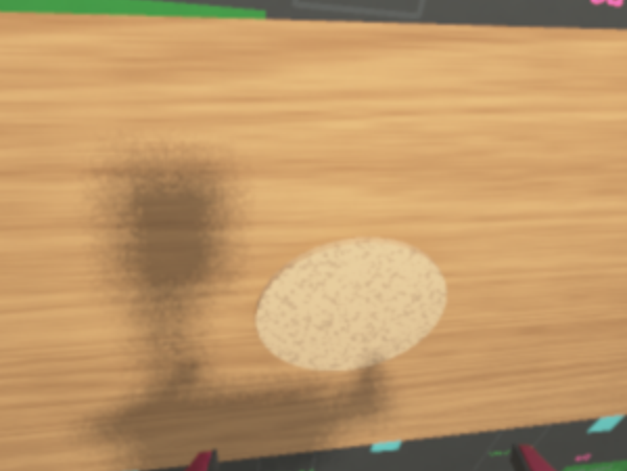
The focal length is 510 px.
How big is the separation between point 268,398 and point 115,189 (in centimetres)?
17.2

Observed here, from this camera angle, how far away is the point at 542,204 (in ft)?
0.775

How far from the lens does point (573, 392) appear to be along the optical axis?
0.366m

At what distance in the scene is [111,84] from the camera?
0.176 meters

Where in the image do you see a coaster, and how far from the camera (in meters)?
(350,304), 0.260 meters

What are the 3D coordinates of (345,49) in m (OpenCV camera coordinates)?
(0.011, -0.064, 0.177)

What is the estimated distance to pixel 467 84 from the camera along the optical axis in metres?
0.191

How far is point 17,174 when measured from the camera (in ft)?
0.635

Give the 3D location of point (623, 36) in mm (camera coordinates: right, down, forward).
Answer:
(115, -73, 186)

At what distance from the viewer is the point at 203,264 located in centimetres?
23.5

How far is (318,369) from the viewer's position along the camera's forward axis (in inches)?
11.61

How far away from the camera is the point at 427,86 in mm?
190
